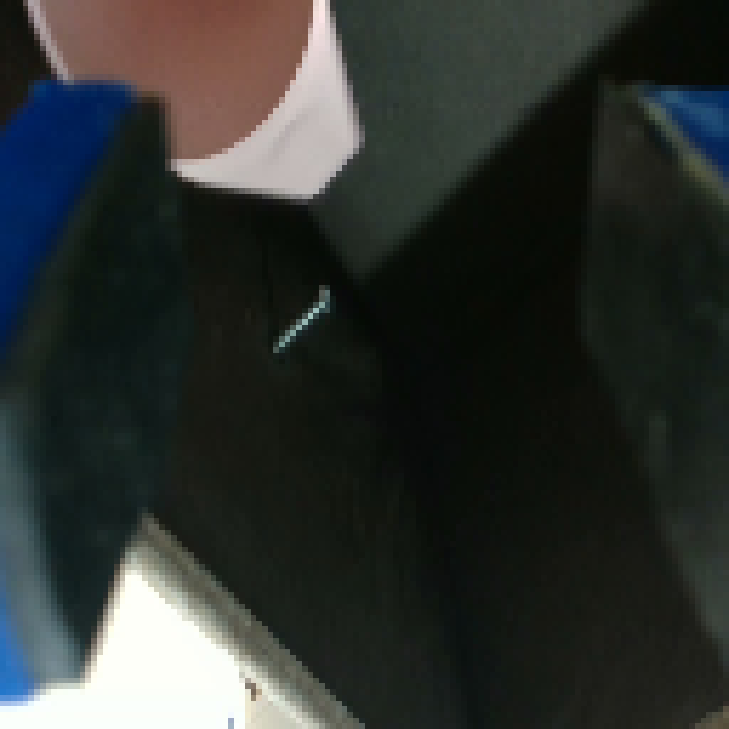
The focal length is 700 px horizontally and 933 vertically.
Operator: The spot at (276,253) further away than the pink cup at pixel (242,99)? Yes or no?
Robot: Yes.
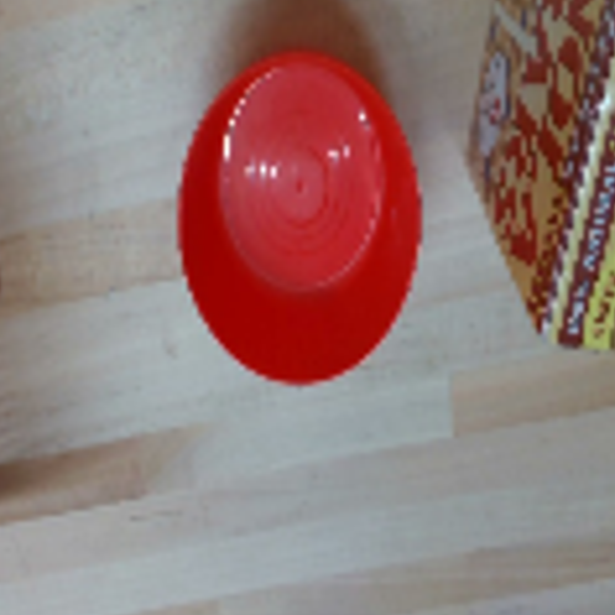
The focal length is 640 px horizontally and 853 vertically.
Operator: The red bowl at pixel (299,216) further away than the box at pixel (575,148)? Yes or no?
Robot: Yes.
